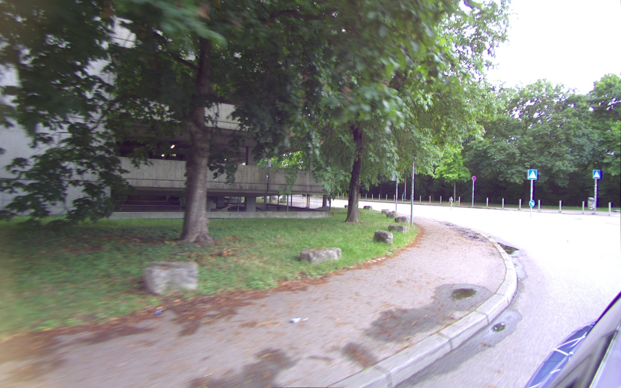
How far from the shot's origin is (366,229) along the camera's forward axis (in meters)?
9.94

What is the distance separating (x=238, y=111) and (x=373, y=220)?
934cm

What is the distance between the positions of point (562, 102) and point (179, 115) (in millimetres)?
37050

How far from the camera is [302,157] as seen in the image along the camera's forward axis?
10.5 metres

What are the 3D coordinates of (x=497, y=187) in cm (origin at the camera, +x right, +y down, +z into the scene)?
(2534, -39, 4250)

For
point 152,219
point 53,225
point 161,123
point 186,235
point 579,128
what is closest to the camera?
point 186,235

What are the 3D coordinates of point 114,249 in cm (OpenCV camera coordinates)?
(-357, 106, 598)

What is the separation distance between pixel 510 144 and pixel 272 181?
88.0 feet

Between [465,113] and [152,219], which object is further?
[152,219]

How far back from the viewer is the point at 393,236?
8.03 meters

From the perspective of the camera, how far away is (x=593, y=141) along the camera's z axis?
2882 cm

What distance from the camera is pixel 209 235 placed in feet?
26.5

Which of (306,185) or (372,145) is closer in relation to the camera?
(372,145)

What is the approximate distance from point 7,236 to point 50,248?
149 centimetres

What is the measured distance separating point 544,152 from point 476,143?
6.49m

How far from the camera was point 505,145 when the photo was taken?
31.1 meters

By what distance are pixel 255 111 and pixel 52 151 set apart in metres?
6.45

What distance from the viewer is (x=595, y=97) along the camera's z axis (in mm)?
30061

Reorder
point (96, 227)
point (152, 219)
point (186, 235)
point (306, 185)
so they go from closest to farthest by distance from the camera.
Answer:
point (186, 235)
point (96, 227)
point (152, 219)
point (306, 185)

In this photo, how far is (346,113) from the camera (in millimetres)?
3295

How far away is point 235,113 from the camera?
19.5ft

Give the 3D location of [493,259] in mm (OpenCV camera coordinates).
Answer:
(18606, 6626, 31984)

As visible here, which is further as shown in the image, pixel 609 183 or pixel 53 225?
pixel 609 183
